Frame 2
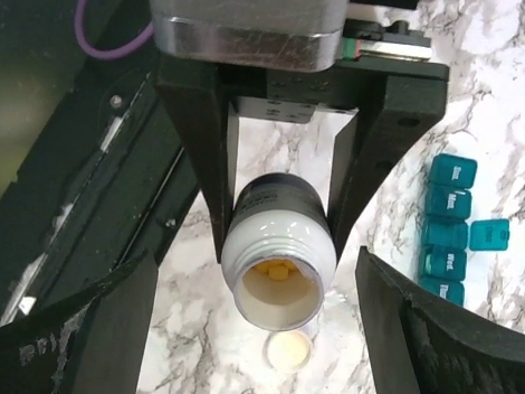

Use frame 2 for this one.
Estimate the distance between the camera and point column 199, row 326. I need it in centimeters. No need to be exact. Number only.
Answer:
40
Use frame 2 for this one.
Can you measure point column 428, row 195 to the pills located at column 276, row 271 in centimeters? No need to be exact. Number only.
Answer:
28
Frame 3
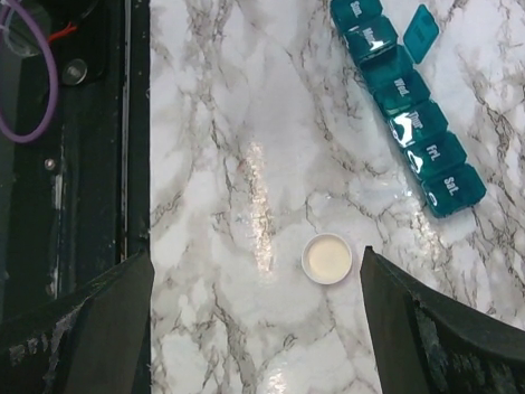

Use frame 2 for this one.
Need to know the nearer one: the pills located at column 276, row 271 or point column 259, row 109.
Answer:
pills located at column 276, row 271
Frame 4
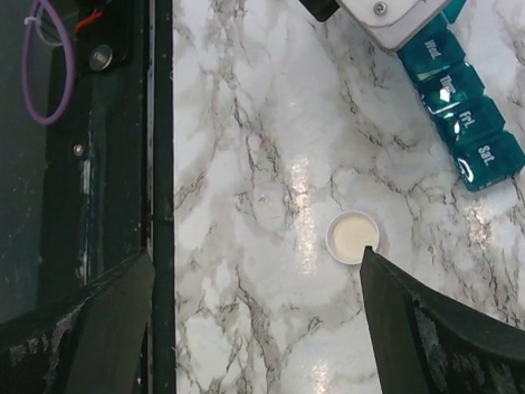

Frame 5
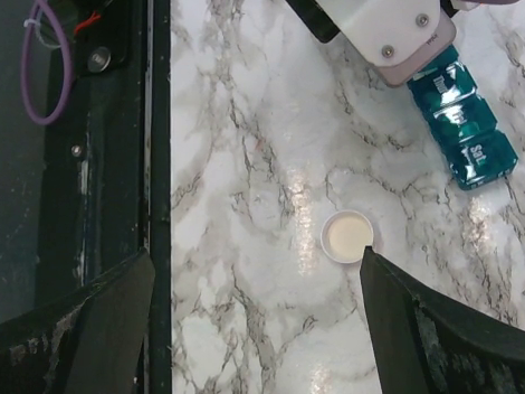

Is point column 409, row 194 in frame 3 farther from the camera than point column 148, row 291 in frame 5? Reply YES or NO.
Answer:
YES.
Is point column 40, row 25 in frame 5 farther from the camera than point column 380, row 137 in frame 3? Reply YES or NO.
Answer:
YES.
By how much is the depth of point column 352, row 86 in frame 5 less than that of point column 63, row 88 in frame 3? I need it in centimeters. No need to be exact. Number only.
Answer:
11
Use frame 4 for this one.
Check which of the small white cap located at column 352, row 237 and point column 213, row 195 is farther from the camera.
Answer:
point column 213, row 195
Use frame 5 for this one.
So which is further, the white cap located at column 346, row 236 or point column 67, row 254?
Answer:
point column 67, row 254
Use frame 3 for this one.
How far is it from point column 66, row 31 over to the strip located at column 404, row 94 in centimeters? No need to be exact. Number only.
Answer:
37
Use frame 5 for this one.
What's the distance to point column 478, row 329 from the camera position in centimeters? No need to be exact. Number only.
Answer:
8
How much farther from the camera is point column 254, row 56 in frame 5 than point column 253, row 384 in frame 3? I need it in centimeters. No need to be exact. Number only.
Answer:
6
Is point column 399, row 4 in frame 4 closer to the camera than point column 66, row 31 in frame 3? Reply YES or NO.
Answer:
YES.
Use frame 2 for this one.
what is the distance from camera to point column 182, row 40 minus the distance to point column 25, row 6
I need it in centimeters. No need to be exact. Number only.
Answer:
-35
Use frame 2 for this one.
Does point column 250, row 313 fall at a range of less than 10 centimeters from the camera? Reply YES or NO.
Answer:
NO.
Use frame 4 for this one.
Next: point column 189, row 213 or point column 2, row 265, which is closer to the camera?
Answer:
point column 189, row 213
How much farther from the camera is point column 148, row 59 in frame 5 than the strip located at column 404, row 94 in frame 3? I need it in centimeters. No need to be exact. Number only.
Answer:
13
